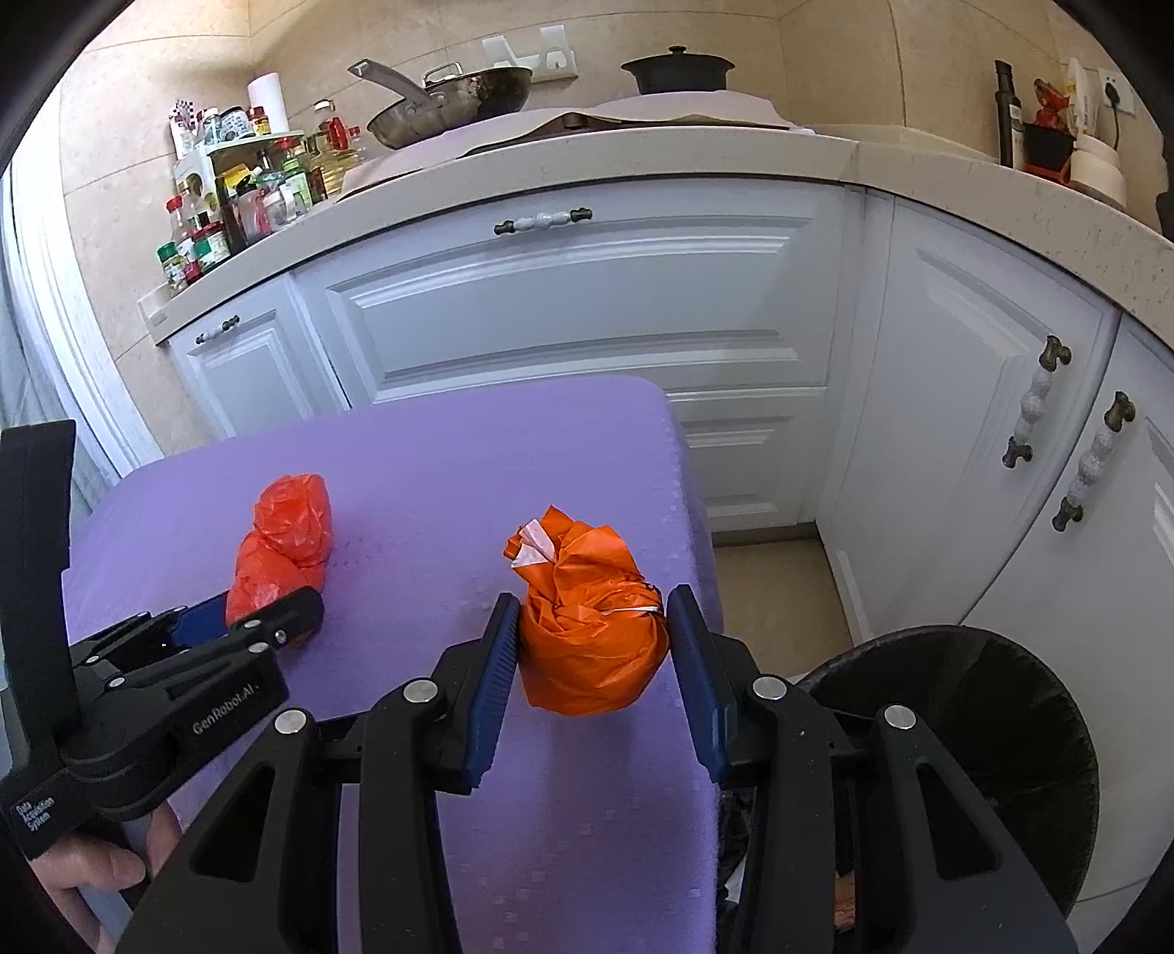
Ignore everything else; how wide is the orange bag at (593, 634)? Something like 0.035 m.
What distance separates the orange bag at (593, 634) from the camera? 0.100 m.
